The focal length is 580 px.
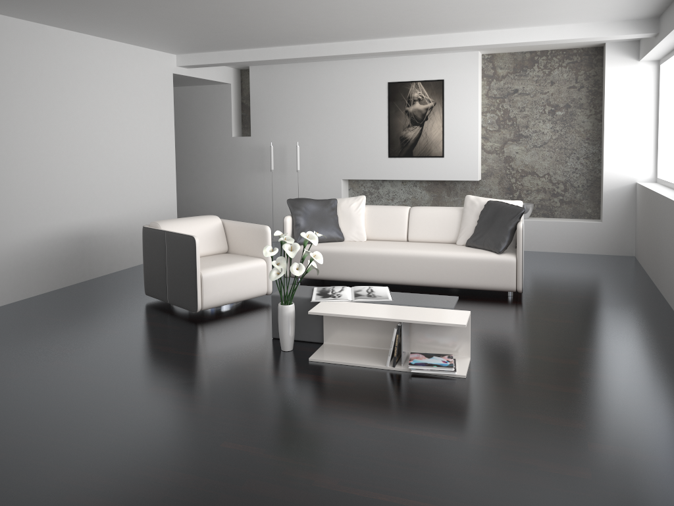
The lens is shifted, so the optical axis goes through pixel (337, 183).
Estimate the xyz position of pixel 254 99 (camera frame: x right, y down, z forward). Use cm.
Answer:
(-120, -121, 841)

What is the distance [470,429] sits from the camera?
9.03 ft

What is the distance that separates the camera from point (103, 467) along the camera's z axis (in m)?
2.46

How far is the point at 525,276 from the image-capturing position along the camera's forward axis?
231 inches

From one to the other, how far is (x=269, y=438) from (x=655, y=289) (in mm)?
4142

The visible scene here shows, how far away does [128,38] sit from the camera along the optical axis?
20.1 feet

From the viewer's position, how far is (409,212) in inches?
234

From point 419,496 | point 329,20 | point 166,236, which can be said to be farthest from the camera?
point 329,20

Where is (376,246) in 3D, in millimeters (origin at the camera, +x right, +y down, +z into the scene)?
(371, 600, 5494)

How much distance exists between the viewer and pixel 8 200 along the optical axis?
5054 mm

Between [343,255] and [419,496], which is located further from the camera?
[343,255]

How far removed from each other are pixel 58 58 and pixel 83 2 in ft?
3.87

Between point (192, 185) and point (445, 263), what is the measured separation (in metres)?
4.94

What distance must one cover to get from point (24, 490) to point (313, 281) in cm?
363

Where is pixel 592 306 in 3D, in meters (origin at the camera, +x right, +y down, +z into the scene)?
(2.11, 1.01, 4.78)

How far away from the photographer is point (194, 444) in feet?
8.68

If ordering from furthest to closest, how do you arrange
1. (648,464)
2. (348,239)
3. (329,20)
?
(348,239), (329,20), (648,464)

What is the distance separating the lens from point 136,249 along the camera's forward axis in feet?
21.7

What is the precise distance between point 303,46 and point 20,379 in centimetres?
450

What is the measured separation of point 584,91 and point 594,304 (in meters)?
3.27

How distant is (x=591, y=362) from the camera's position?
356 cm

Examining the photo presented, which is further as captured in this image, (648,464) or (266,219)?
(266,219)

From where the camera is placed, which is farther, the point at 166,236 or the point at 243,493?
the point at 166,236
